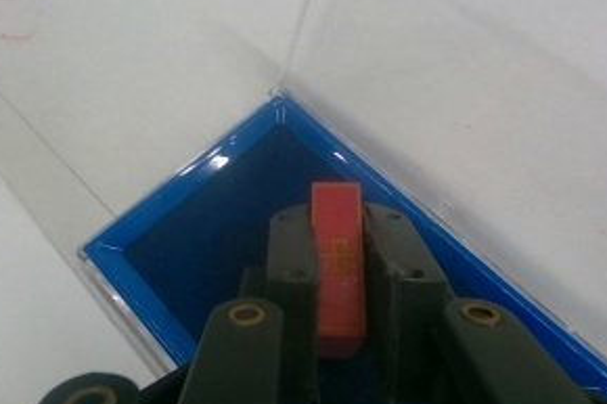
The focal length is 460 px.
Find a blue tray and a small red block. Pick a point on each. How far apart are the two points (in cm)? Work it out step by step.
Blue tray: at (172, 254), depth ≈ 13.5 cm
Small red block: at (335, 199), depth ≈ 10.4 cm
Offset in the image plane ≈ 4.8 cm
Depth offset = 13.5 - 10.4 = 3.1 cm
Distance = √(offset in the image plane² + depth offset²) = √(4.8² + 3.1²) = 5.7 cm
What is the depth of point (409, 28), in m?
0.19
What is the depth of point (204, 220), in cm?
14.0
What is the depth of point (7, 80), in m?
0.18
